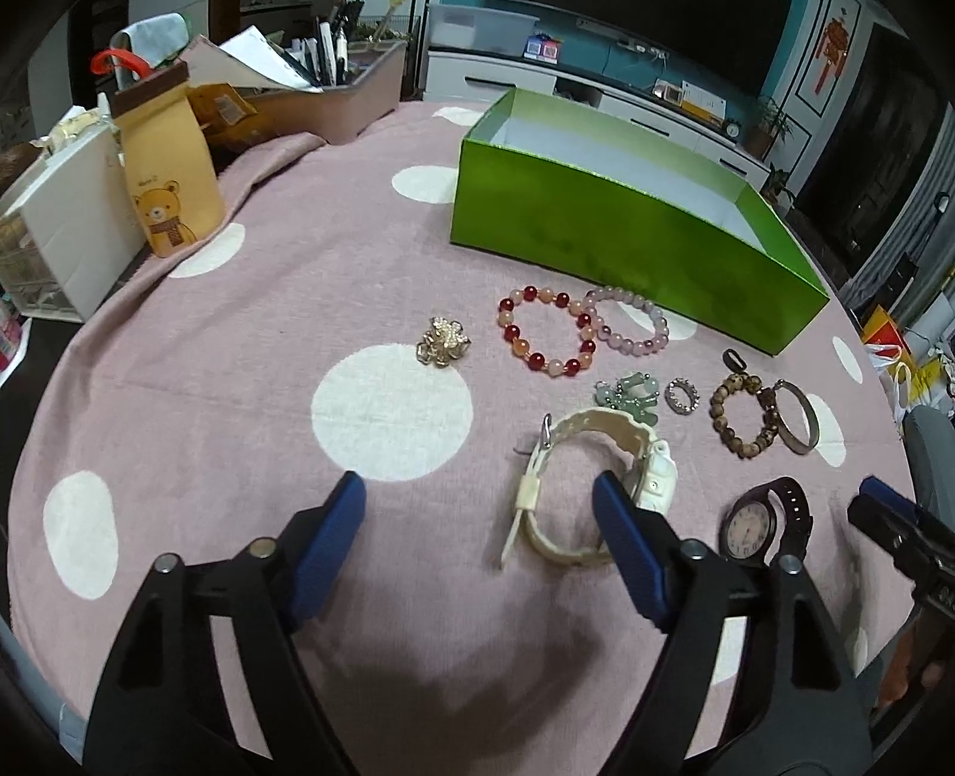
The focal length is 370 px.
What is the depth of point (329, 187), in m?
0.253
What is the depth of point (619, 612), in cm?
12.3
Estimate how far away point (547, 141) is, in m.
0.324
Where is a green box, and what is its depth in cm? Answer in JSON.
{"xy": [582, 192], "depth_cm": 17.9}
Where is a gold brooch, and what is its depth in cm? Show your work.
Pixel: (442, 343)
Opposite edges: (434, 362), (456, 321)
Size in the image = √((456 - 434)² + (362 - 321)²) = 47 px
True size ≈ 2.3 cm
Distance from the camera = focal length · true size / size in the image = 370 · 2.3 / 47 = 18.1 cm
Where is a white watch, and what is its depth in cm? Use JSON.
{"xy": [648, 480], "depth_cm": 11.5}
